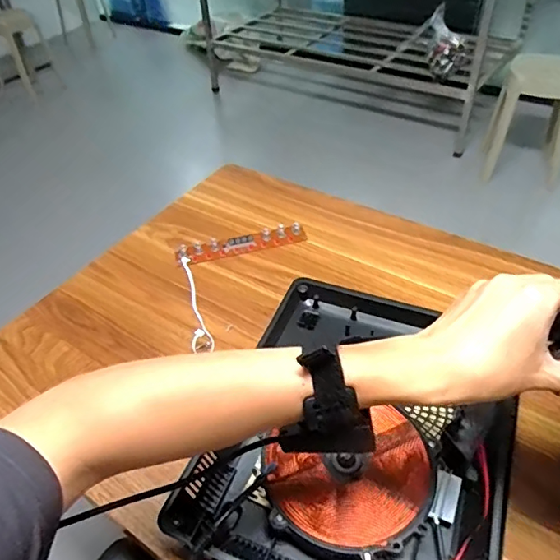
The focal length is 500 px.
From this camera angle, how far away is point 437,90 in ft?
7.685

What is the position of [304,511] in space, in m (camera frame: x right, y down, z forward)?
(0.021, 0.205, 0.447)

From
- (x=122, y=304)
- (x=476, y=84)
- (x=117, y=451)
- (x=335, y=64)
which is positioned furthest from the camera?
(x=335, y=64)

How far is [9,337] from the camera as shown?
2.269 ft

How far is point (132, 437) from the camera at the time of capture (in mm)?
301

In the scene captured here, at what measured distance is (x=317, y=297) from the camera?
64.2 centimetres

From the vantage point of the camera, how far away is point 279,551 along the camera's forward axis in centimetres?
45.2

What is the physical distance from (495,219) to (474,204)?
4.89 inches

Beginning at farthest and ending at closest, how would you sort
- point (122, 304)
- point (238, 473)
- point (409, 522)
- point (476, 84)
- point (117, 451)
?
point (476, 84) → point (122, 304) → point (238, 473) → point (409, 522) → point (117, 451)

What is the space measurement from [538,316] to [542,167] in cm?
226.5

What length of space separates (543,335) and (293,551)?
0.947 ft

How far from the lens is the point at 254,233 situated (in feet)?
2.649

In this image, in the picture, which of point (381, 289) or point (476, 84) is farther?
point (476, 84)

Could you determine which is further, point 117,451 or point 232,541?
point 232,541

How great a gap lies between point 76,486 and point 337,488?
24.7 cm

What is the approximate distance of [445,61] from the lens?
2.233 metres

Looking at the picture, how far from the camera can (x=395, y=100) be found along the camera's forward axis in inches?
102.26

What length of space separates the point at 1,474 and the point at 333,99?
2799 mm

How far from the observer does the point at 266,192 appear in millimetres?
887

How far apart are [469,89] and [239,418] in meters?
2.228

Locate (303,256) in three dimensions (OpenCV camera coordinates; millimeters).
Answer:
(35, -37, 779)

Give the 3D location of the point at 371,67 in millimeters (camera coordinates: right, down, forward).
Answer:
(444, -1040, 2456)

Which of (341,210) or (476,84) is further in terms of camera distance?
(476,84)
